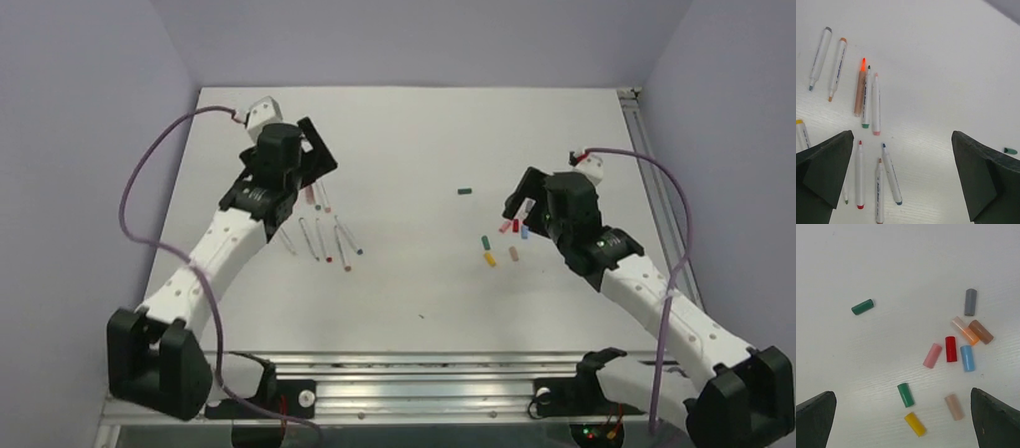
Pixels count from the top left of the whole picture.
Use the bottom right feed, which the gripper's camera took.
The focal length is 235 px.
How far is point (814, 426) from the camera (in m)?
0.117
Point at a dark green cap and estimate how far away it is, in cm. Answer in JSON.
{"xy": [863, 307], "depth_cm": 32.7}
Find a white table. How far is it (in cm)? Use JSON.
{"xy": [808, 268], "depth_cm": 37.5}
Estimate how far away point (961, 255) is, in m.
0.291
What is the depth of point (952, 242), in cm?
29.6
